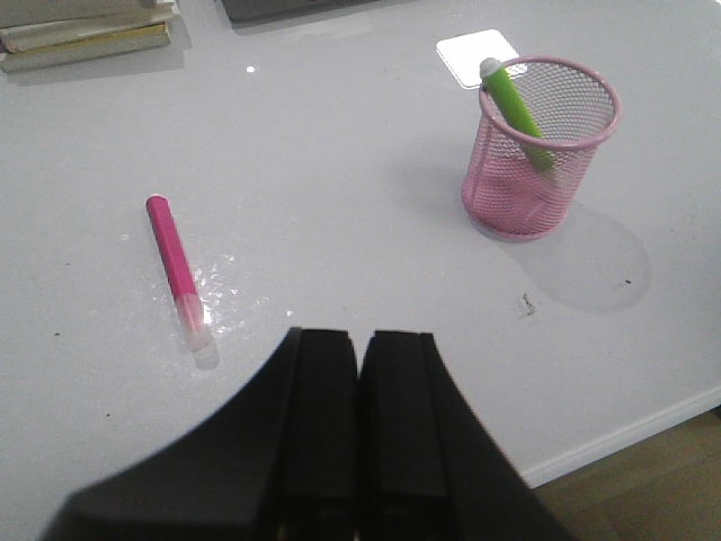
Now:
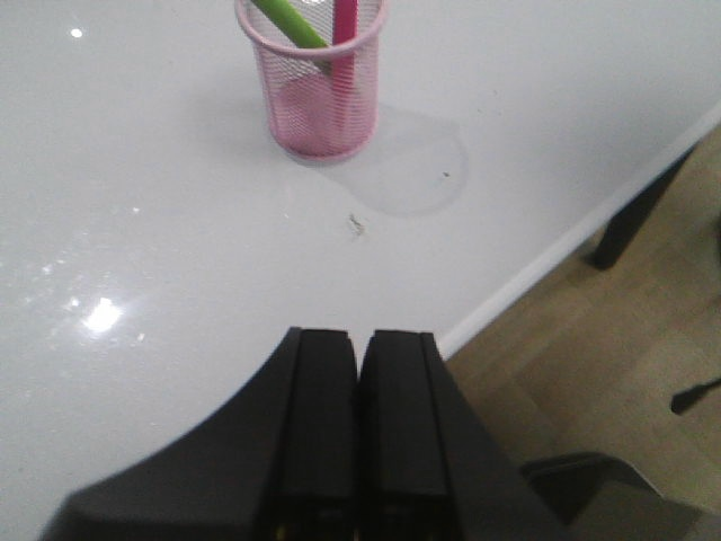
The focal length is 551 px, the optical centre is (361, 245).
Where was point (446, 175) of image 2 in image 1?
[628, 282]
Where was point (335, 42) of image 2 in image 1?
[552, 134]
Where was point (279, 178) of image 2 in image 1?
[461, 242]
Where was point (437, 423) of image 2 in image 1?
on the gripper
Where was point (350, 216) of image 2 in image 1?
[523, 296]
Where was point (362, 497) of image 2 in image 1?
on the gripper
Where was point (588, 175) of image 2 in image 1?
out of view
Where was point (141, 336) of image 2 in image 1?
hidden
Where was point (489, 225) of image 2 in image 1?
[664, 344]
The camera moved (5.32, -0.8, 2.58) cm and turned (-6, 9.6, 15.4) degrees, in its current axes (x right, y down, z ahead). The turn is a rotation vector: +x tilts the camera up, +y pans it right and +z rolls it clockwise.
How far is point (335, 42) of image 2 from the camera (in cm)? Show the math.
In image 1: (552, 134)
Lens distortion: small
Without the rotation = (552, 134) rotated by (6, -9.6, -15.4) degrees = (415, 44)
Disparity in x = 415 − 335 = 80 px
Pixels from centre = 415 − 361 = 54 px
Depth = (focal length × move right − pixels from centre × move ahead) ÷ disparity = (551 × 5.32 − 54 × 2.58) ÷ 80 = (2931.32 − 139.32) ÷ 80 = 2792 ÷ 80 = 34.9 cm
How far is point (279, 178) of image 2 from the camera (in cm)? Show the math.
In image 1: (461, 242)
Lens distortion: small
Without the rotation = (461, 242) rotated by (6, -9.6, -15.4) degrees = (357, 171)
Disparity in x = 357 − 279 = 78 px
Pixels from centre = 357 − 361 = -4 px
Depth = (focal length × move right − pixels from centre × move ahead) ÷ disparity = (551 × 5.32 − (-4) × 2.58) ÷ 78 = (2931.32 − (-10.32)) ÷ 78 = 2941.64 ÷ 78 = 37.7 cm
